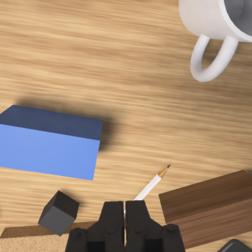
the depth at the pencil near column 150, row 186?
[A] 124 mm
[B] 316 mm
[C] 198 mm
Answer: B
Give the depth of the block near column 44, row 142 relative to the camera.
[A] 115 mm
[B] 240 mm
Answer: B
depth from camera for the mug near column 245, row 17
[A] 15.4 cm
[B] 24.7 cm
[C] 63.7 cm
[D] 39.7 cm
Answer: B
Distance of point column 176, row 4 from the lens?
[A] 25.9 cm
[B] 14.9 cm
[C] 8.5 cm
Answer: A
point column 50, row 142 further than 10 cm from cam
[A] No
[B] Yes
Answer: B
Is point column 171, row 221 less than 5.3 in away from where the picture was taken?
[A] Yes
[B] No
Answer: B
